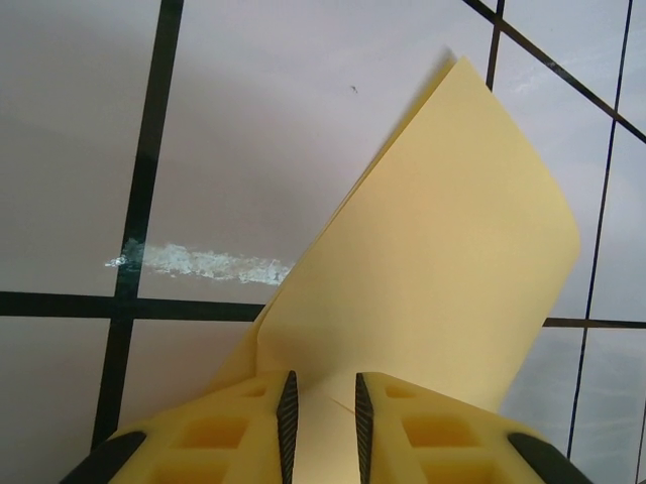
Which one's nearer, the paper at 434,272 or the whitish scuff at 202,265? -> It's the whitish scuff.
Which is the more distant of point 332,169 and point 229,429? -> Point 332,169 is more distant.
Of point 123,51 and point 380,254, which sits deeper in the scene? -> That's point 380,254.
